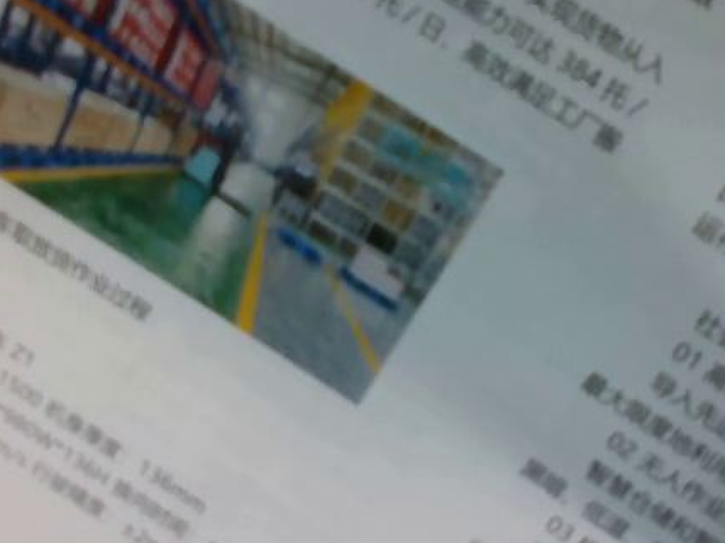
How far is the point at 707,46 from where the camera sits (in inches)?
4.39

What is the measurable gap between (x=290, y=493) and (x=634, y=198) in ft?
0.196

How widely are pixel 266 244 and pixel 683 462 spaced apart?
58 millimetres

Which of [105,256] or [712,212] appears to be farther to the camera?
[105,256]

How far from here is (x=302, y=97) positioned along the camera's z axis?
12.5cm

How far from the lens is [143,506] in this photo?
144mm

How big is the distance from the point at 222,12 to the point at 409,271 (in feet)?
0.127

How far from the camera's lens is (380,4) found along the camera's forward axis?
0.120 meters

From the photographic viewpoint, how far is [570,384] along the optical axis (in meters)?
0.123

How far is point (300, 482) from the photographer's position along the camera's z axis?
13.6cm

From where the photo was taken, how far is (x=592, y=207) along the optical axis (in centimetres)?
11.8

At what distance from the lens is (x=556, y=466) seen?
0.126 m

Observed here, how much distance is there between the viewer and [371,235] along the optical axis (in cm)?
12.7

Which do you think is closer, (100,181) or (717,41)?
(717,41)

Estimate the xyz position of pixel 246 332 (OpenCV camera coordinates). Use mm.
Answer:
(-15, 8, 134)

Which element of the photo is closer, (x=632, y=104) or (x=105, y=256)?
(x=632, y=104)

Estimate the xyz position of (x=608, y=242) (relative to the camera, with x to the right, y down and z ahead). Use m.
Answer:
(0.029, -0.003, 0.119)

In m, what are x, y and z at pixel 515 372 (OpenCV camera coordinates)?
(0.019, 0.013, 0.125)

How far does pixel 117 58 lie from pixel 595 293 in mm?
66

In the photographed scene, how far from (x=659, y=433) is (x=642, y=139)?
36mm

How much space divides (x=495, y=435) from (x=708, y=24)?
0.055m
